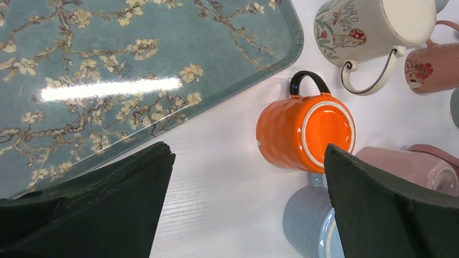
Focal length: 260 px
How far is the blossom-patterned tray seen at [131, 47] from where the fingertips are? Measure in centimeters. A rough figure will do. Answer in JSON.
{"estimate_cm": 19}
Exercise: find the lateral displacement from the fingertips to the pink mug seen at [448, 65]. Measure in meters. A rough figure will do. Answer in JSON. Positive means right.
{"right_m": 0.30}
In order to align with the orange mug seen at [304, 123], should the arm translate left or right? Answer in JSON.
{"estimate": "right"}
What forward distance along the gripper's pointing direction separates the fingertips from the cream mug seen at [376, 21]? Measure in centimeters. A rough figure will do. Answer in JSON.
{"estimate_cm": 18}
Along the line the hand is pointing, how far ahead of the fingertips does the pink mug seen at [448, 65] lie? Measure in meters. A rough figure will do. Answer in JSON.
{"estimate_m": 0.23}
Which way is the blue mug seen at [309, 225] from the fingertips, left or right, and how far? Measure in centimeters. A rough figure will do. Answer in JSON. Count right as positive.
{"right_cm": 6}
